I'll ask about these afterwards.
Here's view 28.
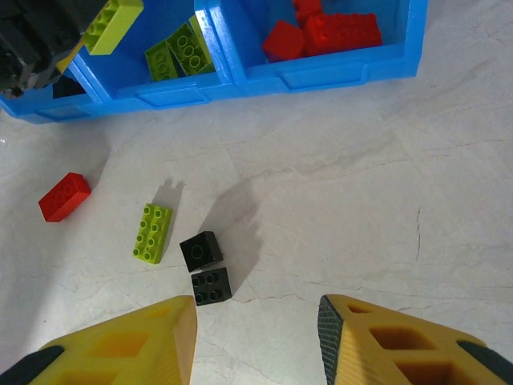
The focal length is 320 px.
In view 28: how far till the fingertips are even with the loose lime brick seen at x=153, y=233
The loose lime brick seen at x=153, y=233: 8.9 inches.
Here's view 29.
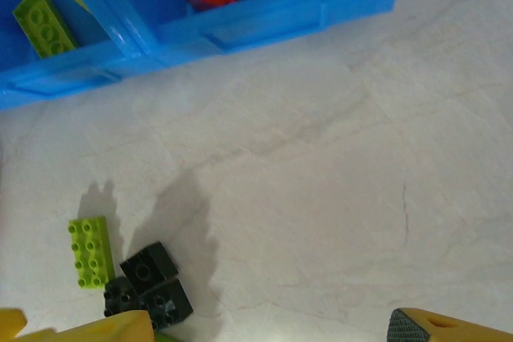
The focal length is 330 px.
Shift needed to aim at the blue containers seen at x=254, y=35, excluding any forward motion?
0.4 inches to the left and 3.0 inches up, roughly.
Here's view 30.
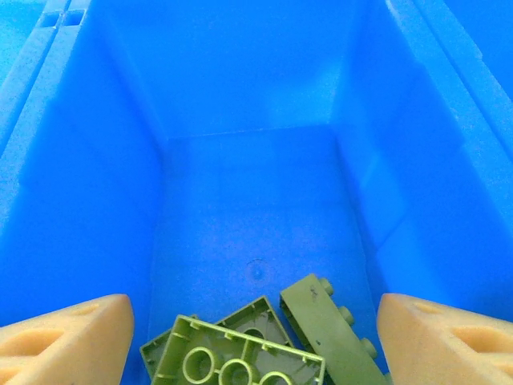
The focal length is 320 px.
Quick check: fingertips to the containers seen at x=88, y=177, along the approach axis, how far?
Close to 2.1 inches.
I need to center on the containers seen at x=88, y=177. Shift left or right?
Looks like left.
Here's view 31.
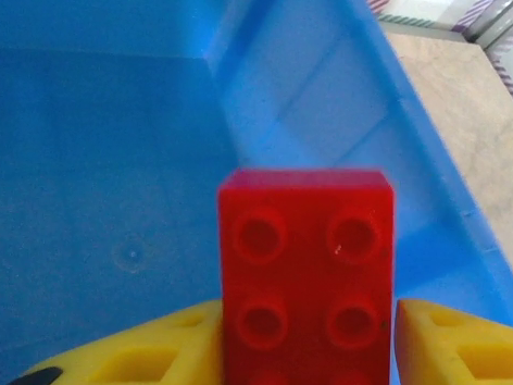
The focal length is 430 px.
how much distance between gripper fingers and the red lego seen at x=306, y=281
0.9 inches from the fingertips.
